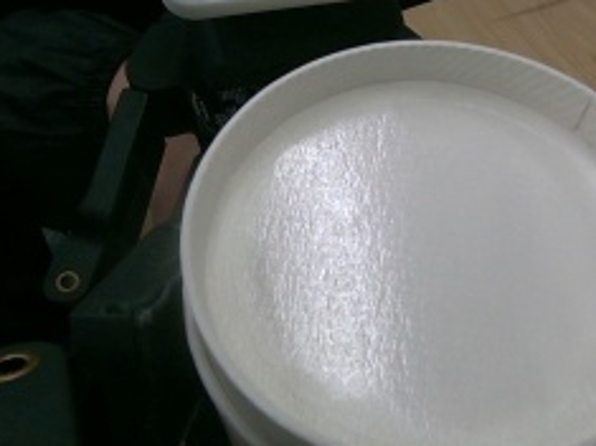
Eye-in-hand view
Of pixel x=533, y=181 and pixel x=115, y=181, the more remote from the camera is pixel x=115, y=181.
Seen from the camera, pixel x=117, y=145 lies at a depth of 14.3 cm.
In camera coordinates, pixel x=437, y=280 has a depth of 7.2 cm.
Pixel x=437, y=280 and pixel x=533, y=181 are 2.2 cm apart.
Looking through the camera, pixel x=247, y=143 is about 8.2 cm away.
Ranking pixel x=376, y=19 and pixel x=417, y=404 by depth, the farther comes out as pixel x=376, y=19.
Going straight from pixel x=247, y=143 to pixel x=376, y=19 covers 6.9 cm.
